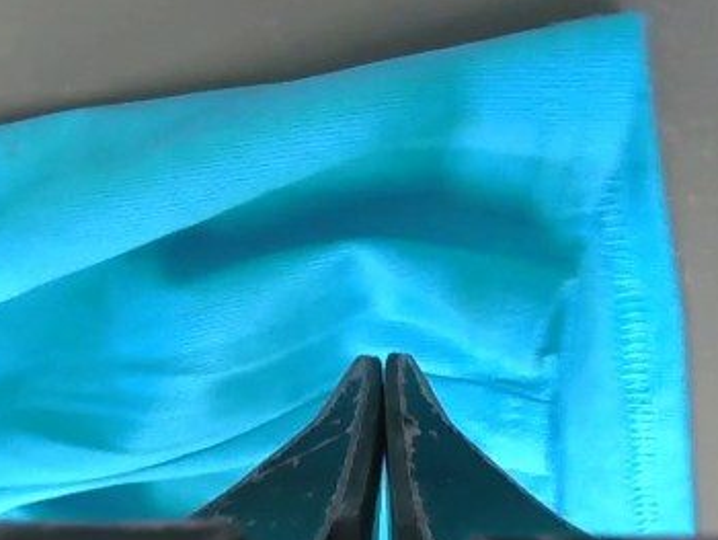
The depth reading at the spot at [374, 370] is 13 cm.
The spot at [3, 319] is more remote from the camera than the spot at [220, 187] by 3 cm.
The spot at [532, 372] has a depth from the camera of 17 cm.
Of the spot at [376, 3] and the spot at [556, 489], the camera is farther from the spot at [556, 489].
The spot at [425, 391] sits 12 cm from the camera.
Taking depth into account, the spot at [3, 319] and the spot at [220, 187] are 7 cm apart.
